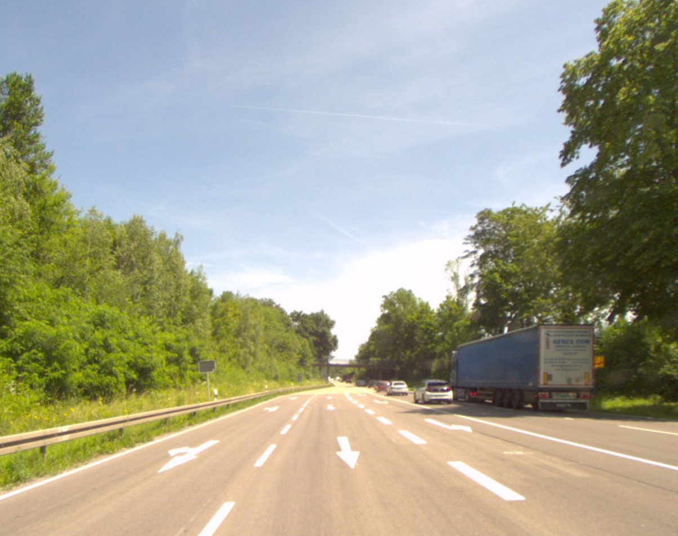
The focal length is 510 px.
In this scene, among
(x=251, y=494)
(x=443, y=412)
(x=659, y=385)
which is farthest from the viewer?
(x=659, y=385)

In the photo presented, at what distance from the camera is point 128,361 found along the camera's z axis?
76.6 ft

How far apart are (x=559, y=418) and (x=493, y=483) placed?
15255 millimetres

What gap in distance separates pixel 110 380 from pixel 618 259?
74.4ft

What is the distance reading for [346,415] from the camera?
2362cm

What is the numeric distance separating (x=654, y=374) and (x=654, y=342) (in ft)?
9.20

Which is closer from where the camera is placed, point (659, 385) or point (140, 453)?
point (140, 453)

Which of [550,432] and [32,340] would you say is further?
[32,340]

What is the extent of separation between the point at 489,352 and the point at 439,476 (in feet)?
78.1

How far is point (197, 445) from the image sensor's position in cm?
1329

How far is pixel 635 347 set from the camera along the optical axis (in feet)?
107

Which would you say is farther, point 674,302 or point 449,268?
point 449,268

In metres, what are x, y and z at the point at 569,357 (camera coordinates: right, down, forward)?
(10.07, 4.03, 23.15)

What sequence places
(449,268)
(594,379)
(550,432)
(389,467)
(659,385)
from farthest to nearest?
1. (449,268)
2. (659,385)
3. (594,379)
4. (550,432)
5. (389,467)

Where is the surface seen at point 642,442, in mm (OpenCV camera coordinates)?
(7595, 4395, 12869)

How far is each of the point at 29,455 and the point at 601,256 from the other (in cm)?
2461

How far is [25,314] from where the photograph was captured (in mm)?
18984

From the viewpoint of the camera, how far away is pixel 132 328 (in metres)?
26.7

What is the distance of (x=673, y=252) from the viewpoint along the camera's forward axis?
2148 cm

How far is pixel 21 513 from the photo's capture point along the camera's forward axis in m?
6.18

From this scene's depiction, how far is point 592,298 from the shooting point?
1034 inches

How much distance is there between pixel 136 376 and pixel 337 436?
13550mm

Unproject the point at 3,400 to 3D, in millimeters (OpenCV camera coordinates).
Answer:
(-10924, 4172, 15333)
